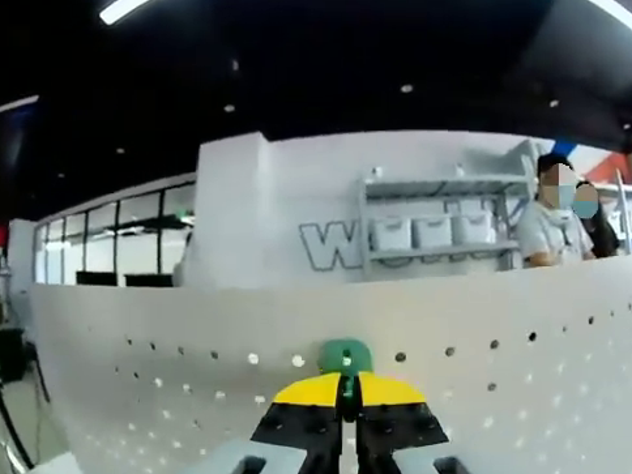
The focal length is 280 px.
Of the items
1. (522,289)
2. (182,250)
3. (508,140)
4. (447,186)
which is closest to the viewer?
(522,289)

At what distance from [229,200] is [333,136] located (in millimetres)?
1264

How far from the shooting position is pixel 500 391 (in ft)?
0.358

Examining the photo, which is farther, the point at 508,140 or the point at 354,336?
the point at 508,140

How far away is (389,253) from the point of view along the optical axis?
6.476ft

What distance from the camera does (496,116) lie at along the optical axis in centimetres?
222.6

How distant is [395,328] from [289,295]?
0.055 m

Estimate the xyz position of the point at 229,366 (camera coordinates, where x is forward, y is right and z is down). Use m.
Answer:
(0.138, -0.050, 0.071)

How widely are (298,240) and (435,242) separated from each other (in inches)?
51.98

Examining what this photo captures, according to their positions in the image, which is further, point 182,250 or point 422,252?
point 182,250

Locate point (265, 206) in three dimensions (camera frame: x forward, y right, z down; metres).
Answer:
(2.696, -0.498, -0.295)

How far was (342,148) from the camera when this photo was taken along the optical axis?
276.9 cm

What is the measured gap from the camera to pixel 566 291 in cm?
10.8

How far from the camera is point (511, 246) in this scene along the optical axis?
6.108 ft

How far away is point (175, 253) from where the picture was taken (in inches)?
136.31

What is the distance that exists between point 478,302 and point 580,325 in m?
0.081

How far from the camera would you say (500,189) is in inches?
88.28
